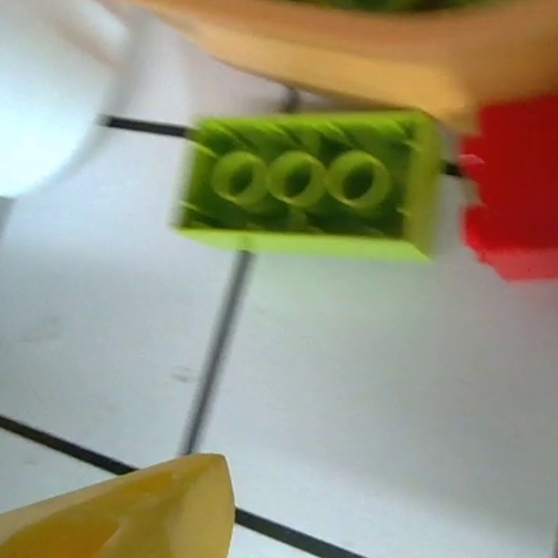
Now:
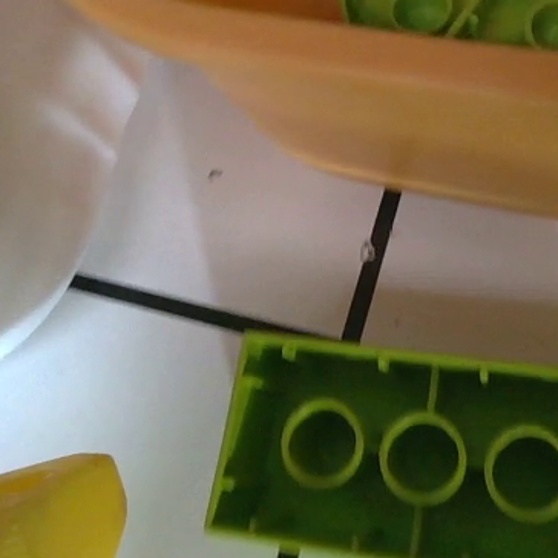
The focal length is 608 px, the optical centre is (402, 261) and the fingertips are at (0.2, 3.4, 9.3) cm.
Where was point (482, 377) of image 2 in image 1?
[328, 125]
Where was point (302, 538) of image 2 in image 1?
[227, 230]
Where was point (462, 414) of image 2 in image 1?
[326, 156]
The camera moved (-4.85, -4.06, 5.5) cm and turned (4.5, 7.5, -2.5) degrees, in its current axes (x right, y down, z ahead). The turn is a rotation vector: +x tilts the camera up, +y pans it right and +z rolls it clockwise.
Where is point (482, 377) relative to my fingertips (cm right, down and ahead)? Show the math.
Same point in image 1: (328, 125)
Lens distortion: small
Corrected for the turn = (328, 125) rotated by (-4.5, -7.5, 2.5) degrees = (252, 167)
Parallax in x = 252 - 482 = -230 px
Pixels from centre = 252 - 402 = -150 px
Depth = (focal length · move right - pixels from centre · move ahead) / parallax = (608 · (-4.85) - (-150) · 5.5) / (-230) = (-2948.8 - (-825)) / (-230) = -2123.8 / (-230) = 9.2 cm
Right of the camera = (x - centre x) · depth / focal length = (482 - 402) · 9.2 / 608 = 1.2 cm
Down from the camera = (y - centre y) · depth / focal length = (377 - 261) · 9.2 / 608 = 1.8 cm
From the fingertips = (right, down, depth) - fingertips = (1.2, 1.8, 9.2) - (0.2, 3.4, 9.3) = (1.0, -1.6, -0.1) cm
Between the fingers? maybe
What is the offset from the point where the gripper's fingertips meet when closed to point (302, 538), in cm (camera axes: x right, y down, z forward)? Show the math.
Same point in image 1: (227, 230)
Lens distortion: small
Corrected for the turn = (227, 230) rotated by (-4.5, -7.5, 2.5) degrees = (138, 268)
Parallax in y = 268 - 538 = -270 px
Pixels from centre = 268 - 261 = 7 px
Depth = (focal length · move down - pixels from centre · move ahead) / parallax = (608 · (-4.06) - 7 · 5.5) / (-270) = (-2468.48 - 38.5) / (-270) = -2506.98 / (-270) = 9.3 cm
Right of the camera = (x - centre x) · depth / focal length = (302 - 402) · 9.3 / 608 = -1.5 cm
Down from the camera = (y - centre y) · depth / focal length = (538 - 261) · 9.3 / 608 = 4.2 cm
From the fingertips = (right, down, depth) - fingertips = (-1.5, 4.2, 9.3) - (0.2, 3.4, 9.3) = (-1.7, 0.8, 0.0) cm
Between the fingers? yes
